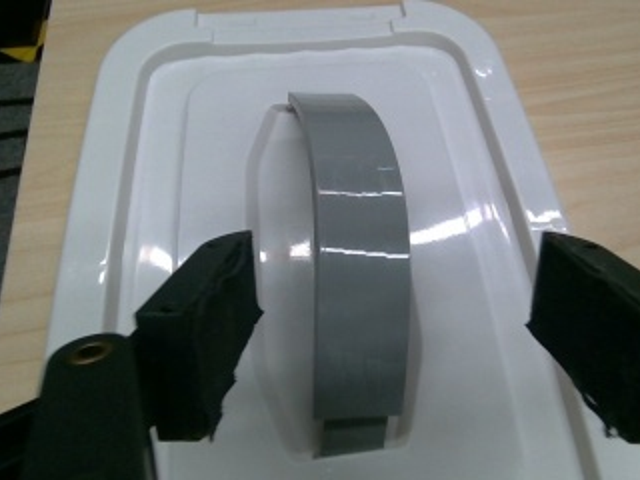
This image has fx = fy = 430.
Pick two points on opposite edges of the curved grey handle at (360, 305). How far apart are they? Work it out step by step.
Physical size ~ 11.1 cm
Edge pixels: (344, 94), (371, 449)
Size in the image = sqrt((371 - 344)**2 + (449 - 94)**2) = 356 px
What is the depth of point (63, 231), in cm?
15.5
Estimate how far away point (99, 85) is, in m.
0.18
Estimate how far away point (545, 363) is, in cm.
14.3
